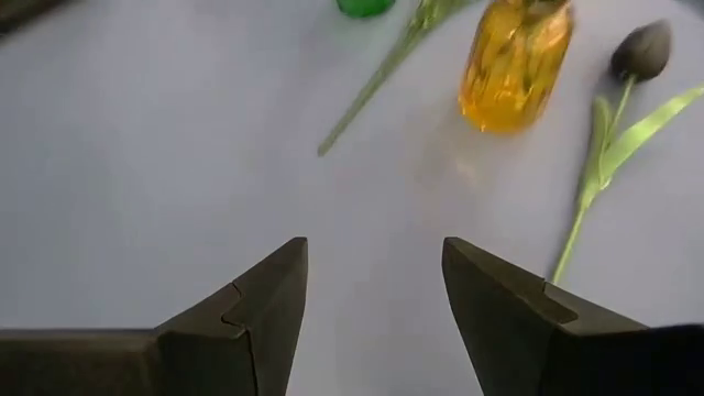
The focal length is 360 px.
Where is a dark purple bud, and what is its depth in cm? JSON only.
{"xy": [640, 50], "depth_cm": 26.0}
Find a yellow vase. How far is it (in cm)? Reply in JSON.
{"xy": [514, 59], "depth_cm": 20.9}
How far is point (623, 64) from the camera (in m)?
0.268
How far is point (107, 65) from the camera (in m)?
0.394
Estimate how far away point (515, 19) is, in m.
0.204
